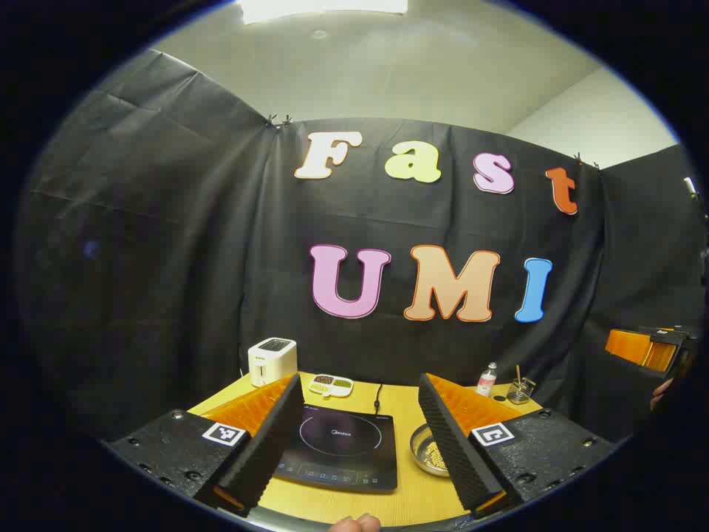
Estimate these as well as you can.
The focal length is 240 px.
Which is farther away in this picture, the spot at pixel (410, 416) or the small snack dish at (330, 384)?
The small snack dish at (330, 384).
farther from camera: the black cooktop at (340, 446) or the white toaster at (271, 360)?
The white toaster.
From the camera's point of view, which is nearer: the spot at pixel (200, 143) or the spot at pixel (461, 153)?
The spot at pixel (200, 143).
